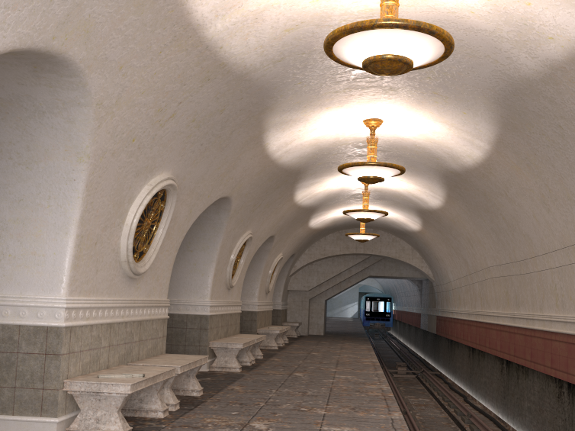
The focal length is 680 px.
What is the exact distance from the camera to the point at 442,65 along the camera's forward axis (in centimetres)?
754

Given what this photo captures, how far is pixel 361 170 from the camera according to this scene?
9780 mm

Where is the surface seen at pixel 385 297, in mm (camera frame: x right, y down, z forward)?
(7087, 5955, 48499)

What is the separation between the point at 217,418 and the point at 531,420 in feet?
22.4

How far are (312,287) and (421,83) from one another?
57.2 feet

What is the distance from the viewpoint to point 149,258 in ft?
26.0

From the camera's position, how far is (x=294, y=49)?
7017 mm

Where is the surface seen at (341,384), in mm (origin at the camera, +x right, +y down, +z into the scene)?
(843, 2656, 10488)

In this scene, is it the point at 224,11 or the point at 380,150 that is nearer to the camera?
the point at 224,11

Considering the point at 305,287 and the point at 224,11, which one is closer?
the point at 224,11

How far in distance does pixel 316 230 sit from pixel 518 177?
40.8 feet

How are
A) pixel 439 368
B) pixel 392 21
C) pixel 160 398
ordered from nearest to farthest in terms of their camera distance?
pixel 392 21, pixel 160 398, pixel 439 368

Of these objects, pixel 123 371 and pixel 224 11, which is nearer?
pixel 224 11

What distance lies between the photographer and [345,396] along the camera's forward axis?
9198mm

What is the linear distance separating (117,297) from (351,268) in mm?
19071

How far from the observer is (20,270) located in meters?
6.03

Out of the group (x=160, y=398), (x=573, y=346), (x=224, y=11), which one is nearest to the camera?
(x=224, y=11)

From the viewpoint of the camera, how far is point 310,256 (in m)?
24.4

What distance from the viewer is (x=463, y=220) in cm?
1435

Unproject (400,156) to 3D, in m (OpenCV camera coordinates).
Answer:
(2.06, -1.06, 12.27)

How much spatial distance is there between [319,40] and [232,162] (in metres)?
2.93

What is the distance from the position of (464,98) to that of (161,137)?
3.75 meters

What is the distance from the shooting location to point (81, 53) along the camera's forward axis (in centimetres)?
478
